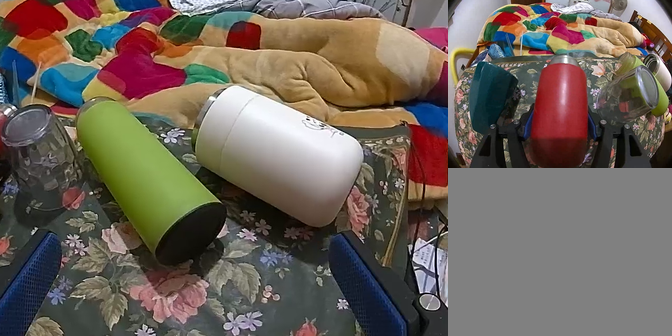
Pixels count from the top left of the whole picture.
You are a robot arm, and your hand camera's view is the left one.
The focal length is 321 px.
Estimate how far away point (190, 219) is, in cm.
21.5
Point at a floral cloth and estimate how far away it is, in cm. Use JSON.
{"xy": [182, 325], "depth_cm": 21.1}
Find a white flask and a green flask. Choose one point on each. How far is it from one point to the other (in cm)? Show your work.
White flask: at (280, 155), depth ≈ 23.7 cm
Green flask: at (151, 180), depth ≈ 23.7 cm
Difference across the image ≈ 9.9 cm
Depth difference = 23.7 - 23.7 = 0.0 cm
Total distance = sqrt(difference across the image^2 + depth difference^2) = sqrt(9.9^2 + 0.0^2) = 9.9 cm
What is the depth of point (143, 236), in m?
0.228
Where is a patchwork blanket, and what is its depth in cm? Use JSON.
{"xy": [192, 51], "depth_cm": 68.6}
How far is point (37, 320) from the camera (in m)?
0.207
